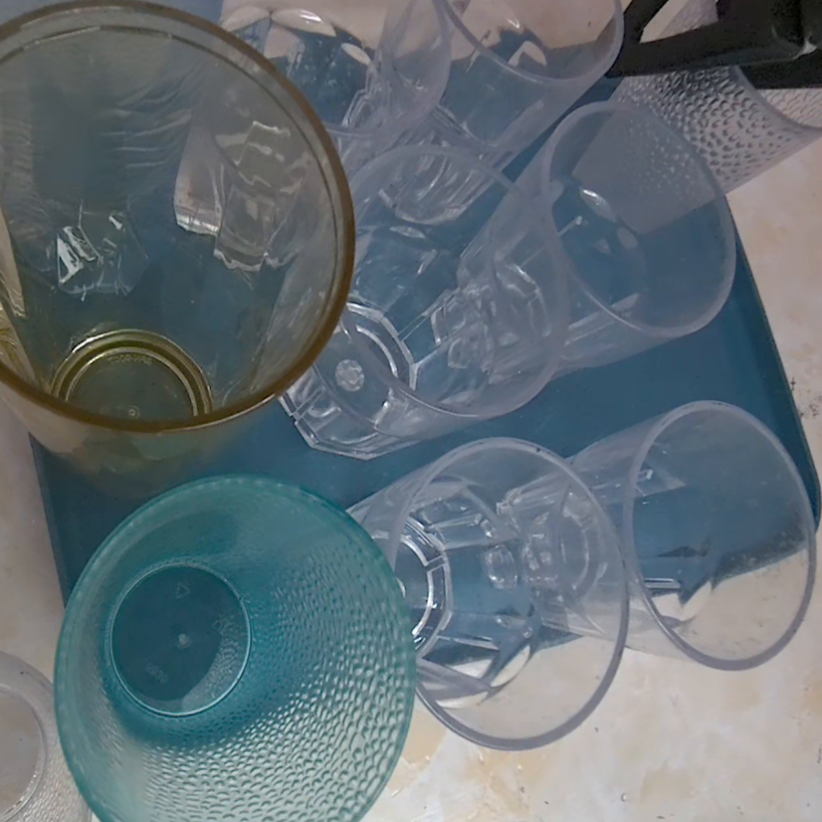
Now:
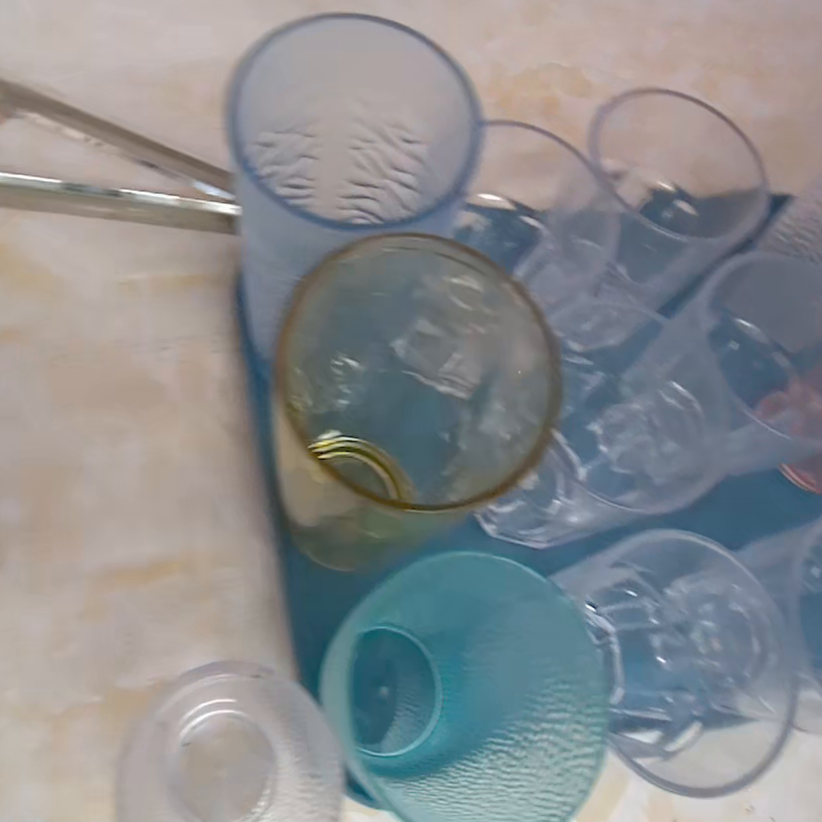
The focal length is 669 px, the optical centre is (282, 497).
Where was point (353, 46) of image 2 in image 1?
out of view
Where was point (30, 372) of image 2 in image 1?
out of view
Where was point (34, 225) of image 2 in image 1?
out of view
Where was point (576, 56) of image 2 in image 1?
out of view
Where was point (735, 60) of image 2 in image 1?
out of view
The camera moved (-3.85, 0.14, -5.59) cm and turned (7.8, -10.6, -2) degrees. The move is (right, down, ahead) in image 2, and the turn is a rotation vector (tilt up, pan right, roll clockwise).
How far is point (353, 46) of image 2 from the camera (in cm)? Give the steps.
Same point in image 1: out of view, so can't triangulate
Estimated depth ≈ 23.0 cm
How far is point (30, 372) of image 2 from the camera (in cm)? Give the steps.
Same point in image 1: out of view, so can't triangulate
Estimated depth ≈ 32.4 cm
